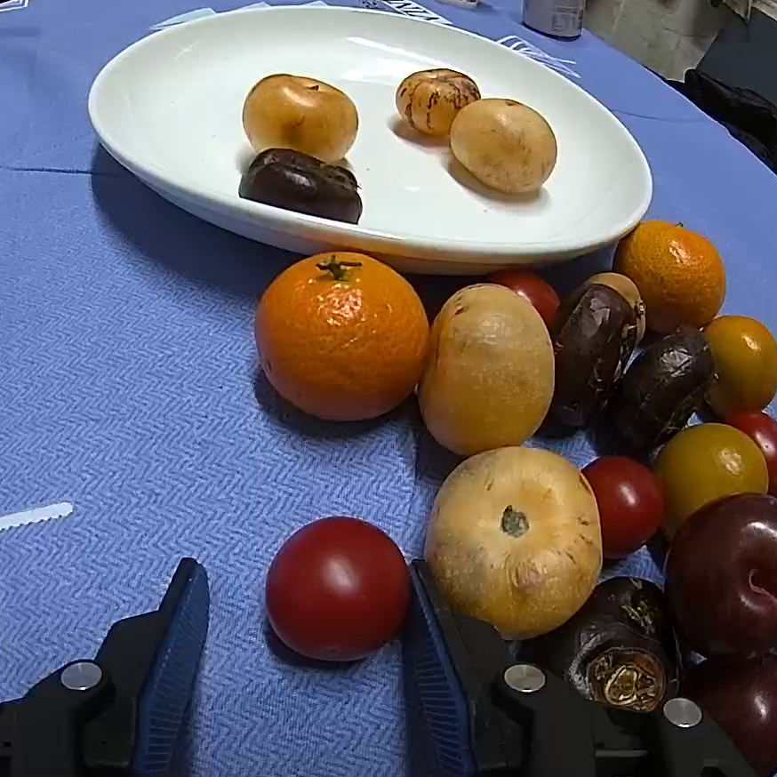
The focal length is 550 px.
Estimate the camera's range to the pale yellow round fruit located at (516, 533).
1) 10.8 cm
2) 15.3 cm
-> 1
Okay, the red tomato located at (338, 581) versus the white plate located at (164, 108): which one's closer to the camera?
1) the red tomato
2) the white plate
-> 1
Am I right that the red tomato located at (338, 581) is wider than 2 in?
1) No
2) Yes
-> 1
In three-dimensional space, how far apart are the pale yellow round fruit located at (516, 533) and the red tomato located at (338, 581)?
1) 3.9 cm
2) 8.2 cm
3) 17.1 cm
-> 1
